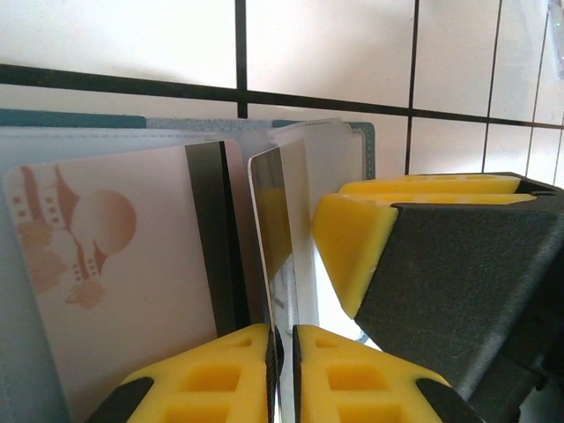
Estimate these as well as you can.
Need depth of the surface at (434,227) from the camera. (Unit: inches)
approximately 3.3 inches

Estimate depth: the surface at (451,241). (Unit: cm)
approximately 8.2 centimeters

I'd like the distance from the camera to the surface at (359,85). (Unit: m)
approximately 0.145 meters

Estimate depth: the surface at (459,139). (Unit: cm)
approximately 21.1 centimeters

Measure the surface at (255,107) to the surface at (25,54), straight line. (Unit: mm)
approximately 61 millimeters

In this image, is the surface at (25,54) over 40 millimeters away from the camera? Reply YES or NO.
YES

